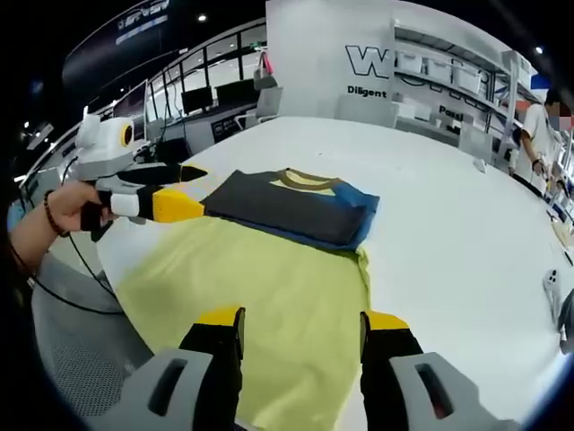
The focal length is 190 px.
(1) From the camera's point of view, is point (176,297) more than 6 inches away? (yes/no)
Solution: Yes
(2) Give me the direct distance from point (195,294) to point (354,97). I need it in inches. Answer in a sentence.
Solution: The Euclidean distance from point (195,294) to point (354,97) measures 55.9 inches.
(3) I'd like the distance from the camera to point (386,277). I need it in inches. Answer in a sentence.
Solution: The camera is separated from point (386,277) by 8.7 inches.
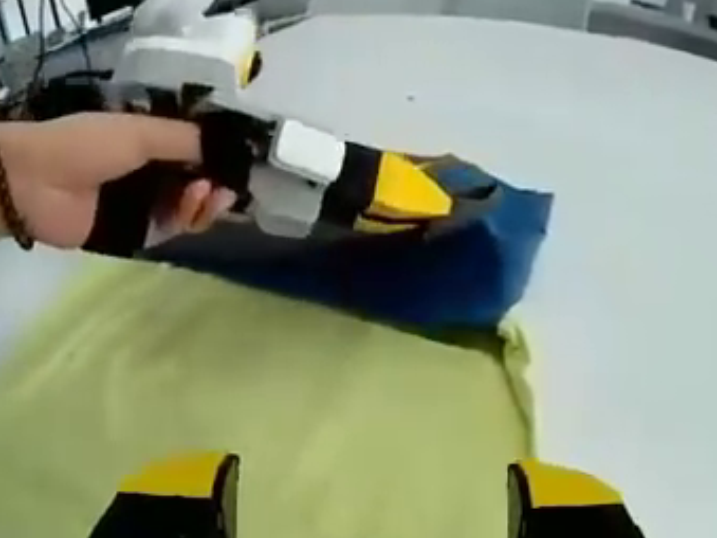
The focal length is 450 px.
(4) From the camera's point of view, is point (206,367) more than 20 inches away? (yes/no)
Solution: No
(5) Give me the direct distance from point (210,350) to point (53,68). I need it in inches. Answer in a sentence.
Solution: The Euclidean distance from point (210,350) to point (53,68) measures 112.6 inches.
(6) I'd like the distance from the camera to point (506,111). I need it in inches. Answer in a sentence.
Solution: The camera is separated from point (506,111) by 18.8 inches.
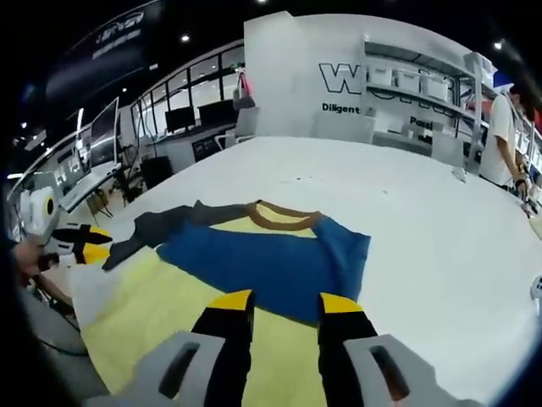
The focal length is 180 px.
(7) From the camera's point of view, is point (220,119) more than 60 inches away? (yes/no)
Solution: Yes
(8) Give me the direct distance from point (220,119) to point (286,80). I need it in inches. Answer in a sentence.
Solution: The Euclidean distance from point (220,119) to point (286,80) measures 57.9 inches.
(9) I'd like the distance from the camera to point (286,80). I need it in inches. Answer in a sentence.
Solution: The camera is separated from point (286,80) by 82.4 inches.
